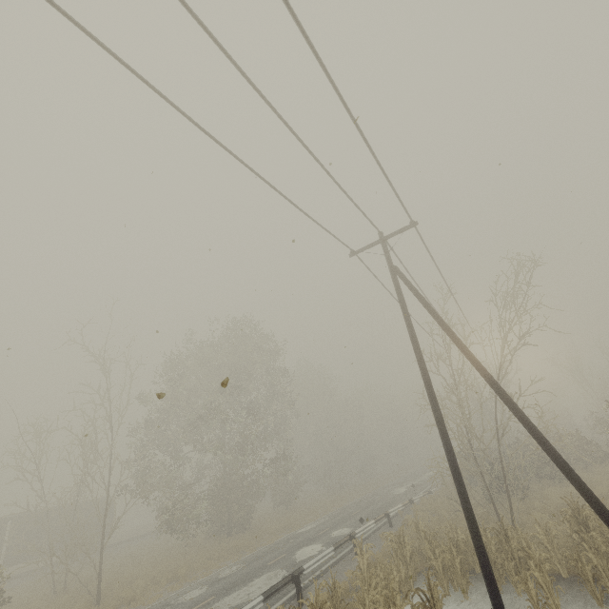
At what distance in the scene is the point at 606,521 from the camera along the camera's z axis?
22.9 ft

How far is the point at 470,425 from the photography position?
14.9 m

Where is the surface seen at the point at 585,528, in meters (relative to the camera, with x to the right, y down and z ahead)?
(8.77, 6.99, 9.50)

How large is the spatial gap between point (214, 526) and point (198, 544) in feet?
5.83

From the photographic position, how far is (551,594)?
316 inches

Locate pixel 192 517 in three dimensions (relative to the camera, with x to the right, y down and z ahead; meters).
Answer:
(-8.06, 15.33, 21.95)

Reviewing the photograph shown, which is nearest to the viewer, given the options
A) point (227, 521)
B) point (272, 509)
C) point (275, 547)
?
point (275, 547)

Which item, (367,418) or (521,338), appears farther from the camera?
(367,418)

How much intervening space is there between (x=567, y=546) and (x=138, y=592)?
65.4 feet

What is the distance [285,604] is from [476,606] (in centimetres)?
662

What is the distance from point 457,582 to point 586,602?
3345 mm

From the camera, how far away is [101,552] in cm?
1702

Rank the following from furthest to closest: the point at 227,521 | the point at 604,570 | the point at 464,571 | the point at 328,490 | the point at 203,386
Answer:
the point at 328,490 → the point at 203,386 → the point at 227,521 → the point at 464,571 → the point at 604,570

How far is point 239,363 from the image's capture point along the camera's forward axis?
29375mm

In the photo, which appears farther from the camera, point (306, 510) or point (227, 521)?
point (306, 510)

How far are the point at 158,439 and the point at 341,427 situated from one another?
1127 inches

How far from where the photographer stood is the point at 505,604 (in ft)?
30.0

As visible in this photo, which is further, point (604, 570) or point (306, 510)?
point (306, 510)

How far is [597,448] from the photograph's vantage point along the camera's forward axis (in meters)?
22.2
